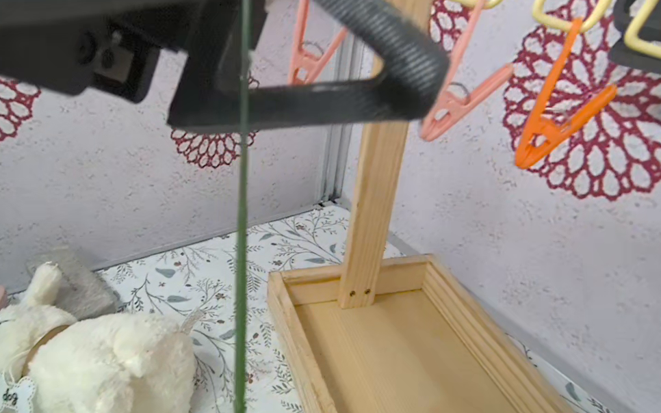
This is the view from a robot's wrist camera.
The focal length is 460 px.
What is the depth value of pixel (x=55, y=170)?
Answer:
60.4 centimeters
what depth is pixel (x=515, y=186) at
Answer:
65.9 centimeters
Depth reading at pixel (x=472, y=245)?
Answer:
72.7 centimeters
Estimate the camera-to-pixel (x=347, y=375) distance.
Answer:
53.6 centimeters
